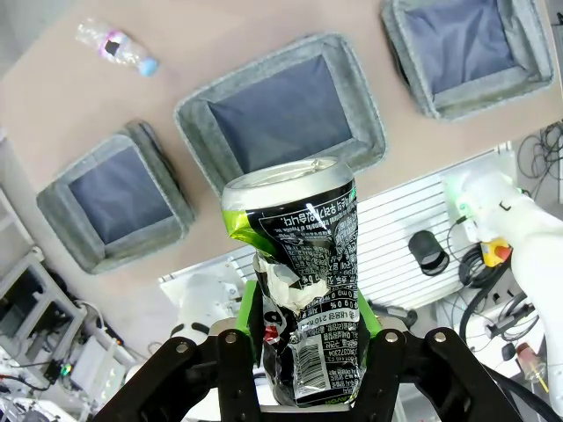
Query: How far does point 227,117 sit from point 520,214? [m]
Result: About 0.620 m.
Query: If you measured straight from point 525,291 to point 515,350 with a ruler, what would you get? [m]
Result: Around 0.759 m.
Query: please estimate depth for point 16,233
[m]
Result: Estimated at 1.606 m.
